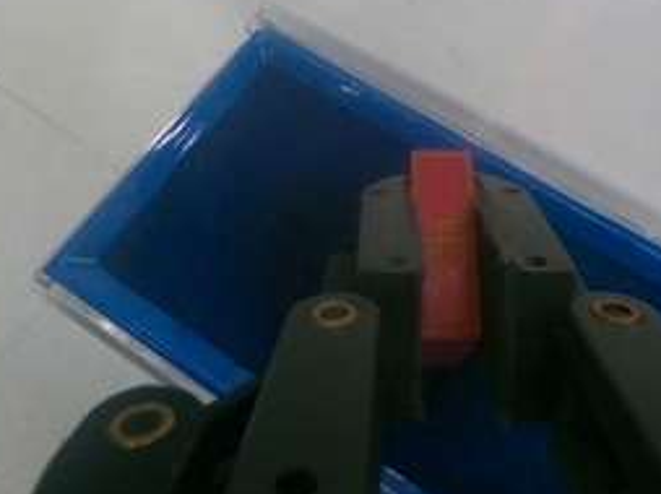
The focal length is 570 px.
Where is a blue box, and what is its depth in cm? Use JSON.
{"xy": [232, 204], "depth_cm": 13.6}
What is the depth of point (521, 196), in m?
0.097
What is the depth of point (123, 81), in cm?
16.5
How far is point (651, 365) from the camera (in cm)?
6.1
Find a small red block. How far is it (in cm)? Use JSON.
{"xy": [443, 253], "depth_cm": 9.4}
